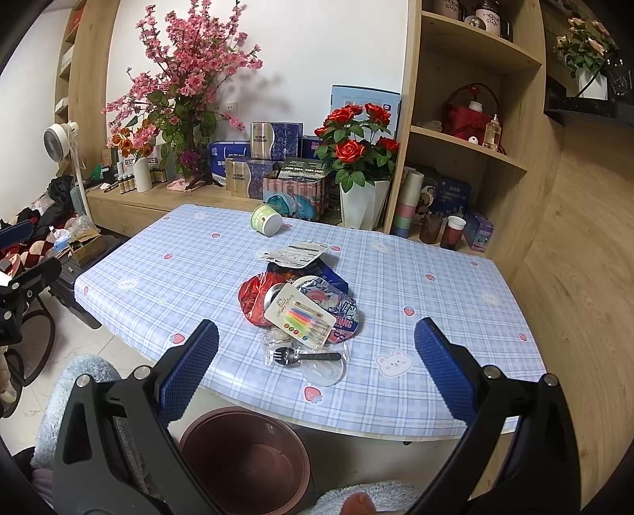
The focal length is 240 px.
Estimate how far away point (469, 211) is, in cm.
84.7
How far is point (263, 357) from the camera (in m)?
0.373
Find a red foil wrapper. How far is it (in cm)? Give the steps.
Position in the image: (256, 299)
Edges: (250, 322), (266, 272)
Apparent span = √((266 − 250)² + (322 − 272)²) = 52 px
Real span ≈ 9.7 cm
Distance = focal length × real span ÷ apparent span = 240 × 9.7 ÷ 52 = 44.8 cm
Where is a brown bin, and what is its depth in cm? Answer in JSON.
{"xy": [246, 452], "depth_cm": 49.1}
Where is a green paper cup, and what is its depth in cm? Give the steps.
Position in the image: (266, 219)
Edges: (254, 210), (277, 232)
Apparent span = √((277 − 254)² + (232 − 210)²) = 32 px
Real span ≈ 9.3 cm
Distance = focal length × real span ÷ apparent span = 240 × 9.3 ÷ 32 = 69.8 cm
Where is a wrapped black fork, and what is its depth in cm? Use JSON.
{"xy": [305, 355], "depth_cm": 36.0}
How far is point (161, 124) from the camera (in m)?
0.758
